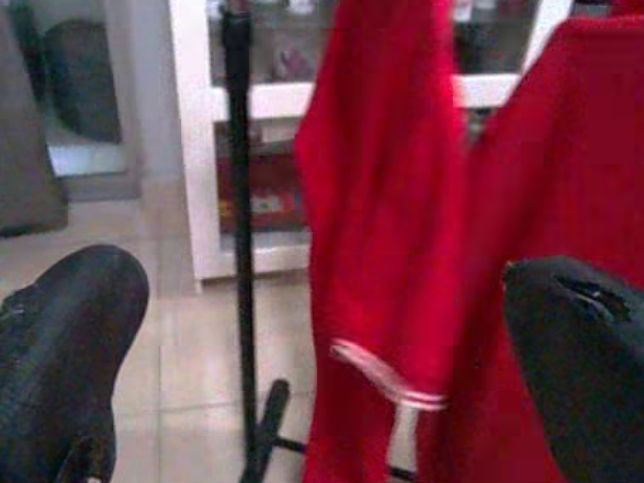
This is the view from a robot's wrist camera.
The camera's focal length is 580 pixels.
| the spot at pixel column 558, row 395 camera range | 8.6 cm |
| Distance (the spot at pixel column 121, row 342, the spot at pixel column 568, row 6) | 116.8 cm |
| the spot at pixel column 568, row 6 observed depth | 106.2 cm |
